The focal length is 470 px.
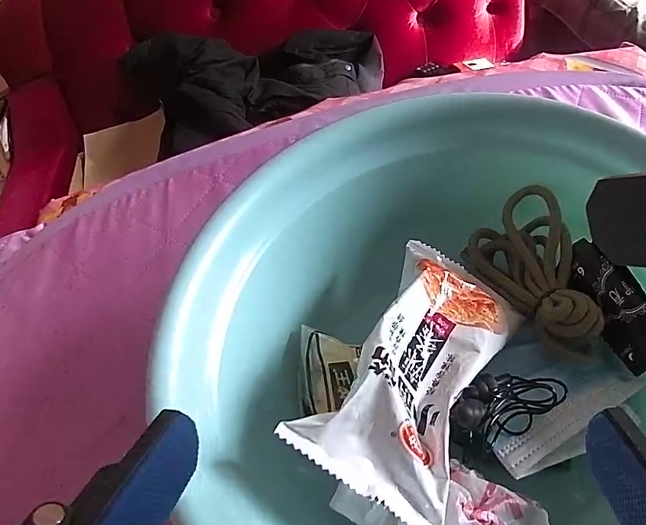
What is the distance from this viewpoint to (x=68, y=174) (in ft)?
2.86

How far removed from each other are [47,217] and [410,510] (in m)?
0.48

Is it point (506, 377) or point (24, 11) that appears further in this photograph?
point (24, 11)

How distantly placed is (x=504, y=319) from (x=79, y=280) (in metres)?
0.30

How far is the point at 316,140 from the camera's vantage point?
230 millimetres

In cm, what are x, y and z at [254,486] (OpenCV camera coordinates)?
(-2.9, 8.7, 16.9)

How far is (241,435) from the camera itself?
0.18 m

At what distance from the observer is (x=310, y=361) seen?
232 mm

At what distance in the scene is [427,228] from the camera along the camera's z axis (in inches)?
10.30

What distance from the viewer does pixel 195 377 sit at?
0.580ft

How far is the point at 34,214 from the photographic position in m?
0.75

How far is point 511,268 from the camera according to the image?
0.786ft

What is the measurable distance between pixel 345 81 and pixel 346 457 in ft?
2.67

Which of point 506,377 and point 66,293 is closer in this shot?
point 506,377

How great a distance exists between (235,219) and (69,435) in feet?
0.60

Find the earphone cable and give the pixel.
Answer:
(511, 400)

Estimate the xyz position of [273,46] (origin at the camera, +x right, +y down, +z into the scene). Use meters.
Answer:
(-0.114, -0.448, 0.909)

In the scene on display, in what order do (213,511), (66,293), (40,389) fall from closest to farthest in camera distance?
(213,511) < (40,389) < (66,293)
